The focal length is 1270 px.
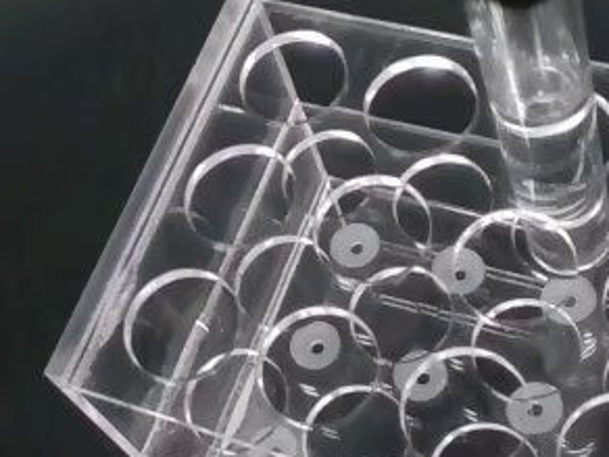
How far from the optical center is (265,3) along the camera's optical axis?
231 millimetres

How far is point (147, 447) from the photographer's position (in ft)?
0.765

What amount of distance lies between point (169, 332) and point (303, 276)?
2.30 inches

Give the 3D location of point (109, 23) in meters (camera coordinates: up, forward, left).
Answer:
(0.053, 0.330, 0.051)

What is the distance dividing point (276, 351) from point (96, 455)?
0.045m

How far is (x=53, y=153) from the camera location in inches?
12.37

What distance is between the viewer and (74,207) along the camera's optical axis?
305 millimetres

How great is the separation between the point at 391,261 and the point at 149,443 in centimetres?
7.0

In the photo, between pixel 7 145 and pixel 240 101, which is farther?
pixel 7 145

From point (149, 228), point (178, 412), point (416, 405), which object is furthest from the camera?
point (416, 405)

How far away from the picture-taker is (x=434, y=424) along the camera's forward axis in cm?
25.6

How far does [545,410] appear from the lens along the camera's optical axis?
0.251 meters

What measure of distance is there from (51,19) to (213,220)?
129mm

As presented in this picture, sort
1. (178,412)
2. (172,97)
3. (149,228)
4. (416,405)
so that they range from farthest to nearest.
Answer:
(172,97) > (416,405) > (178,412) > (149,228)

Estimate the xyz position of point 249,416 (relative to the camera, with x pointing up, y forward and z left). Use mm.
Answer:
(-39, 265, 11)

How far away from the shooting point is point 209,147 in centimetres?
22.3

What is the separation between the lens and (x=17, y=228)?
30.6 centimetres

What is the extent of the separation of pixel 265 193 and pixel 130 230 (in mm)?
43

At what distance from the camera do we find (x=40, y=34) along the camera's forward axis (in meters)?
0.333

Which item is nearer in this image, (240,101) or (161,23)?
(240,101)

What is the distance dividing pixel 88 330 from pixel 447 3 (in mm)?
145

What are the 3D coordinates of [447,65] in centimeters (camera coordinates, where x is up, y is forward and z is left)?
(2.9, 22.8, -2.6)
